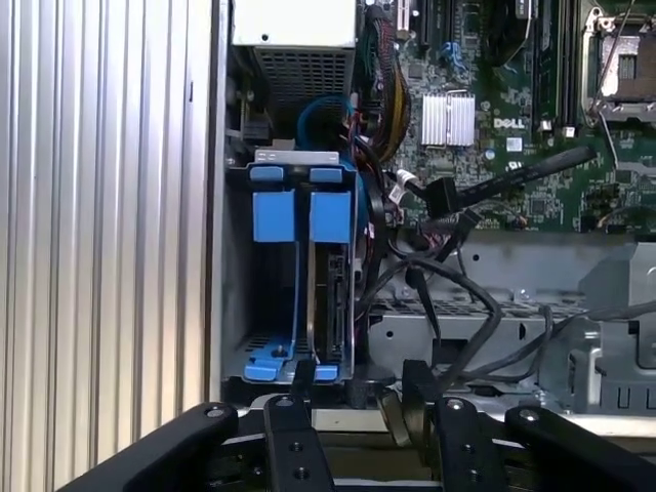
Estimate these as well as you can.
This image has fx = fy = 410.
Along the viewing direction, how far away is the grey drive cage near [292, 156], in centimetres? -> About 21.1 cm from the camera.
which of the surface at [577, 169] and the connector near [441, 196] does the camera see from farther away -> I'd go with the surface at [577, 169].
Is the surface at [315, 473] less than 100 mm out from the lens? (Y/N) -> Y
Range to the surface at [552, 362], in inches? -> It's 9.8 in away.
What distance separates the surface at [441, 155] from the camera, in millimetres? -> About 346 mm from the camera.
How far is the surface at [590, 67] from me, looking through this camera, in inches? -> About 13.5 in from the camera.
